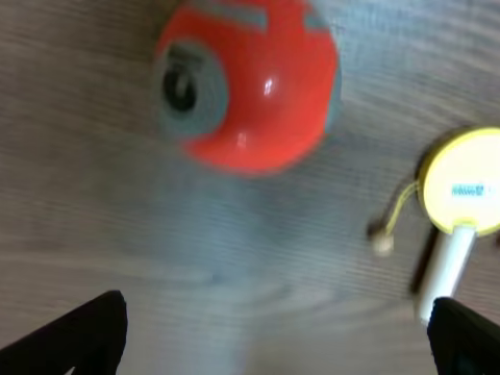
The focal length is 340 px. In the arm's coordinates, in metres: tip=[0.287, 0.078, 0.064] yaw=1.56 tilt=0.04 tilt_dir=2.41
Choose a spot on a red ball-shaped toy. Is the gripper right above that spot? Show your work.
Red ball-shaped toy: pixel (248, 52)
Spot straight below the gripper: (275, 196)
Error right in the picture ≈ -0.008 m
Error up in the picture ≈ 0.066 m
Picture right, in the arm's axes = (cos(yaw), sin(yaw)) = (cos(1.56), sin(1.56)) = (0.011, 1.000)
Picture up, in the arm's axes = (-sin(yaw), cos(yaw)) = (-1.000, 0.011)
Move = error right * picture right + error up * picture up = -0.008 * (0.011, 1.000) + 0.066 * (-1.000, 0.011) = (-0.066, -0.007) m
New position = tip + move = (0.287, 0.078) + (-0.066, -0.007) = (0.221, 0.071) m
Distance to move = sqrt((-0.066)^2 + (-0.007)^2) = 0.066 m
Lined up (within 0.02 m)? 0.066 >= 0.02, so no
